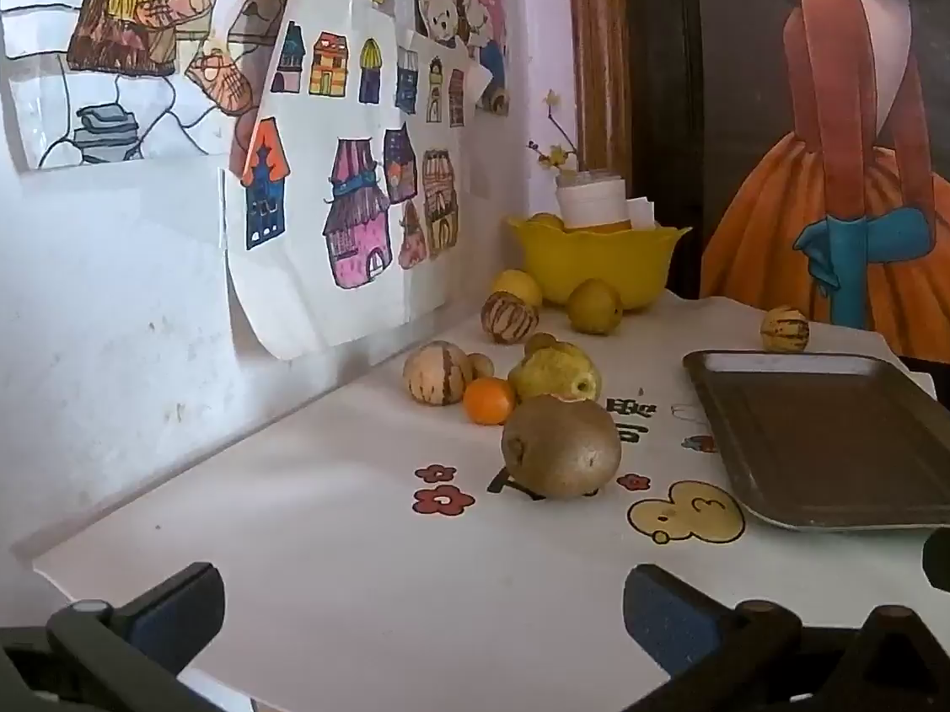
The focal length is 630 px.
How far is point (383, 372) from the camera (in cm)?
48.7
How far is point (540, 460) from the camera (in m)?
0.29
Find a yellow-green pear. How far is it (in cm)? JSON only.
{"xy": [558, 373], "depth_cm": 37.2}
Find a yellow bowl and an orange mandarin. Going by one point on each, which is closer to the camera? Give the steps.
Yellow bowl: pixel (596, 262), depth ≈ 63.4 cm
Orange mandarin: pixel (488, 401), depth ≈ 39.3 cm
Compare the depths: 39.3 < 63.4
Answer: orange mandarin
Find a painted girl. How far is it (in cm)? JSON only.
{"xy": [866, 154], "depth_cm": 74.2}
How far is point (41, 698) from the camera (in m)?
0.06
